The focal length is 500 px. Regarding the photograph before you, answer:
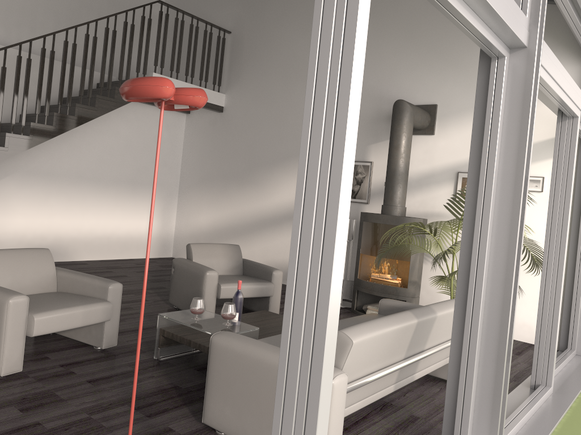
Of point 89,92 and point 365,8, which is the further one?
point 89,92

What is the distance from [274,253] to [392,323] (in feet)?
16.8

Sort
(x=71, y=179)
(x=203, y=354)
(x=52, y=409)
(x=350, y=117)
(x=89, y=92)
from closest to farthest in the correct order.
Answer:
(x=350, y=117) < (x=52, y=409) < (x=203, y=354) < (x=89, y=92) < (x=71, y=179)

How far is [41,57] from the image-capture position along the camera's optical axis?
6.30 metres

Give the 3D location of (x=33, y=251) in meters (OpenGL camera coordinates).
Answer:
(-2.06, -0.43, -4.03)

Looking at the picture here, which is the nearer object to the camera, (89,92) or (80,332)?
(80,332)

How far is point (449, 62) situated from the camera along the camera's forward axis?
6.25m

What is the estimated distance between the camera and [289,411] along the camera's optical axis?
140 centimetres

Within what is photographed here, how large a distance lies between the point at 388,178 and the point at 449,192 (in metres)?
0.82

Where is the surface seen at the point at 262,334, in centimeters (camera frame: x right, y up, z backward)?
(-21, -106, -390)

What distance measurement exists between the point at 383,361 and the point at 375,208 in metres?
4.09

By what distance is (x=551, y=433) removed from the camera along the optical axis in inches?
125

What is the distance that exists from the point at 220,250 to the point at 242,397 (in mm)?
3214

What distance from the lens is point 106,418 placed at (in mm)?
2807

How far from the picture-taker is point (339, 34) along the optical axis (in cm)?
138

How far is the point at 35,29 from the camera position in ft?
26.6

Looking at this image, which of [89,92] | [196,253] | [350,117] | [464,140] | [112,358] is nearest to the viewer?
[350,117]

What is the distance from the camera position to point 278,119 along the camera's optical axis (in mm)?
7941

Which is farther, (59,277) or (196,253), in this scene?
(196,253)

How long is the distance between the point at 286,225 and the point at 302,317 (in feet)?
20.7

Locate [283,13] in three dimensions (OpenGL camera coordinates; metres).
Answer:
(-0.11, 2.95, -8.01)

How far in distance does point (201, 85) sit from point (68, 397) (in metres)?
6.14

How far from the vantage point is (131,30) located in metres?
7.24
